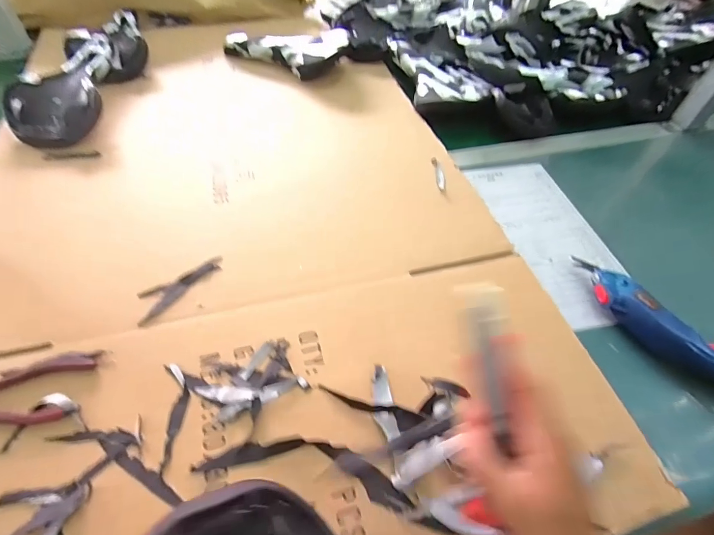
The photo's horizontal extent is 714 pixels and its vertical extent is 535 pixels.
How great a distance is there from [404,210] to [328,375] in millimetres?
263

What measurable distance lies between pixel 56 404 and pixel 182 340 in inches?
4.54

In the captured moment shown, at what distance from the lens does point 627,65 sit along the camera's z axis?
2.661 ft

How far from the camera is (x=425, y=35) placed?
85.0 centimetres

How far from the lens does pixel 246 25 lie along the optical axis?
880mm

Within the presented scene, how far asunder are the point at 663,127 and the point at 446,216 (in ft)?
1.860

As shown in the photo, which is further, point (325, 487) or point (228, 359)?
point (228, 359)

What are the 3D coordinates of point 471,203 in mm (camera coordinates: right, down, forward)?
(165, -93, 538)

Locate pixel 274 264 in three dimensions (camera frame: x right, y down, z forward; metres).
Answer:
(-0.102, -0.004, 0.457)

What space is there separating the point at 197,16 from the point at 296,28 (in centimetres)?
22.5

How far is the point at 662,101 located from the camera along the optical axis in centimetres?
77.4

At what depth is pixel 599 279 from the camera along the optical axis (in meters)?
0.469

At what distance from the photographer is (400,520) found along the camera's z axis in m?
0.306

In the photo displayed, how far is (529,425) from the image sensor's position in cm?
23.6

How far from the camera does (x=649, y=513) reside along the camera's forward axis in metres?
0.319

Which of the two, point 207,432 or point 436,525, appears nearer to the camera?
point 436,525

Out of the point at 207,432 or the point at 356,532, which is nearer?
the point at 356,532

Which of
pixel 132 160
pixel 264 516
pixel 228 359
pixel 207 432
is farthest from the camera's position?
pixel 132 160

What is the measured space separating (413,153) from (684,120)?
55.9 cm

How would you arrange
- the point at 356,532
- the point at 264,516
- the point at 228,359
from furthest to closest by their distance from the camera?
the point at 228,359 > the point at 356,532 > the point at 264,516

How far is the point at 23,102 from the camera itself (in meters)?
0.567

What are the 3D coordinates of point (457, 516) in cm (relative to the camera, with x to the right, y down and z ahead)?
(8.2, 20.4, 30.6)

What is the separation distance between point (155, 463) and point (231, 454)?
0.065 metres
